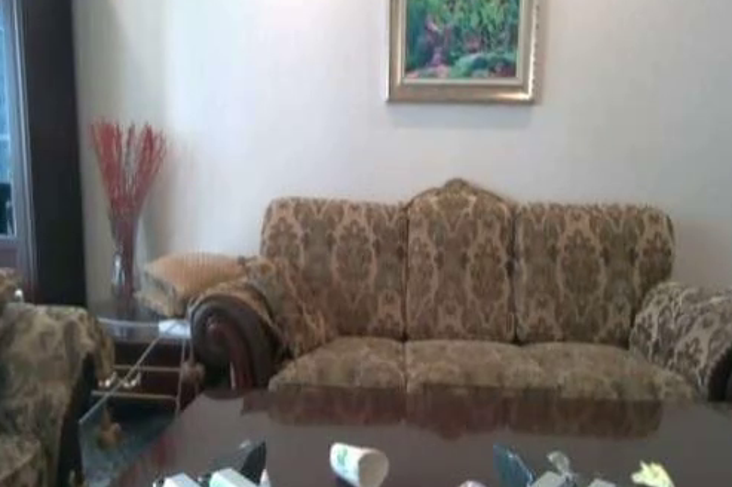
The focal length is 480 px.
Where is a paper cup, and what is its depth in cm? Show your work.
Position in the image: (358, 463)
Edge pixels: (330, 465), (389, 475)
Apparent size = √((389 - 330)² + (475 - 465)²) = 60 px
True size ≈ 12.3 cm
Distance = focal length × true size / apparent size = 480 × 12.3 / 60 = 98.4 cm
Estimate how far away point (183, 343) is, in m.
1.999
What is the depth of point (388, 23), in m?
2.602
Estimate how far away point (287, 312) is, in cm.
202.9
